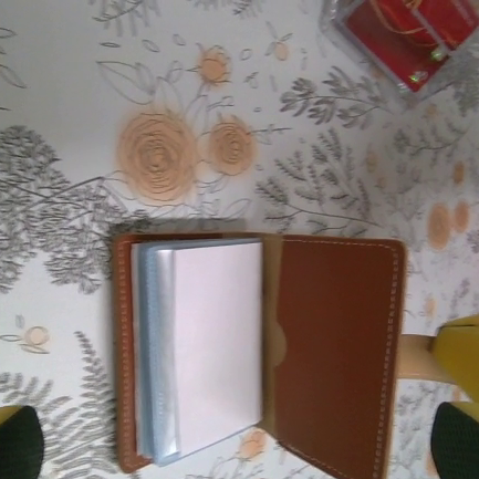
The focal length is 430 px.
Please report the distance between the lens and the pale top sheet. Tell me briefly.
The camera is separated from the pale top sheet by 19.3 centimeters.
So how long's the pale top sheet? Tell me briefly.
The estimated length of the pale top sheet is 9.2 centimeters.
